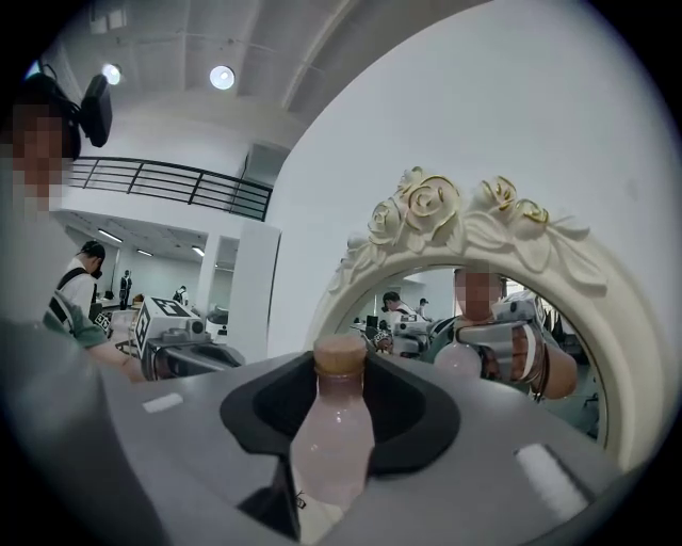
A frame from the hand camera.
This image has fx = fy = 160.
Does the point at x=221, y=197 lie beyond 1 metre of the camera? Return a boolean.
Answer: true
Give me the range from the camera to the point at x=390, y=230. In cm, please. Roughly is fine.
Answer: about 16 centimetres
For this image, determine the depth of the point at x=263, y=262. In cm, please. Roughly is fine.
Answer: about 99 centimetres
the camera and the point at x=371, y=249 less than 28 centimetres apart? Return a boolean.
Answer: true
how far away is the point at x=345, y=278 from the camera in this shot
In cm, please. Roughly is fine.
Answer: about 24 centimetres
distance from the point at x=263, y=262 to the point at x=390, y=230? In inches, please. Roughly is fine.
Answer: about 39 inches
